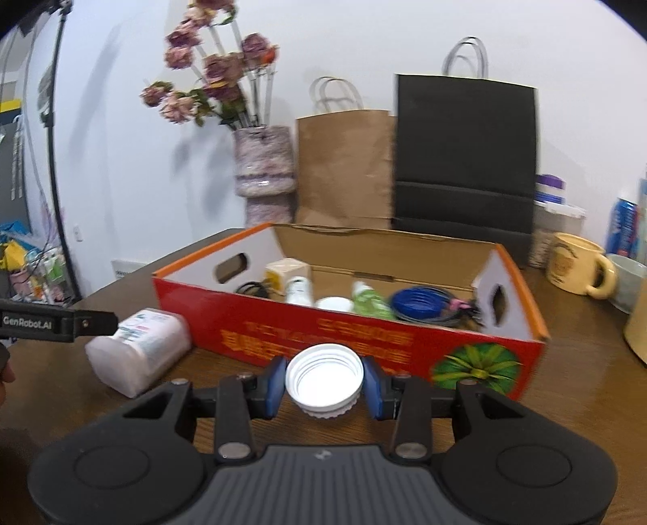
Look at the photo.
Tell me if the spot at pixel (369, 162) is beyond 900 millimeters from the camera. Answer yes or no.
No

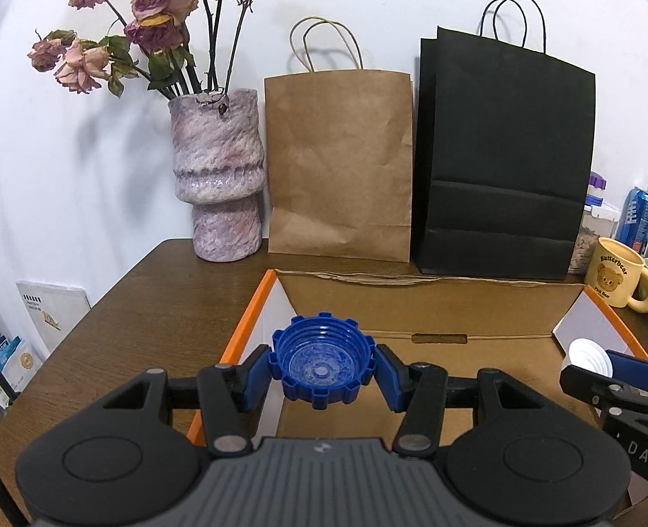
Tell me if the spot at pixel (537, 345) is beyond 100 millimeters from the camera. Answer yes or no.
Yes

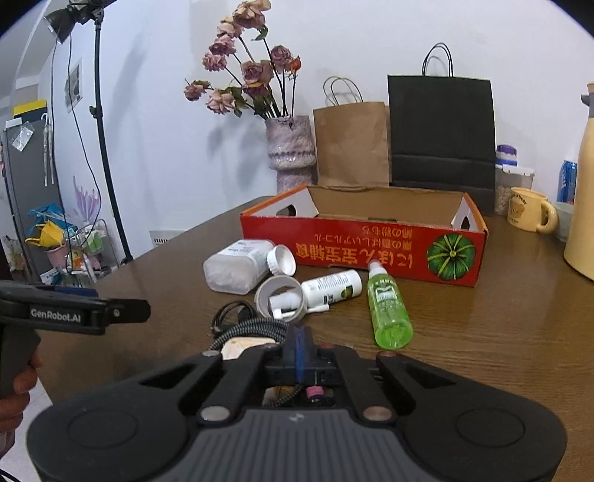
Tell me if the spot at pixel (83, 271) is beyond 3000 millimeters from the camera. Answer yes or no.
No

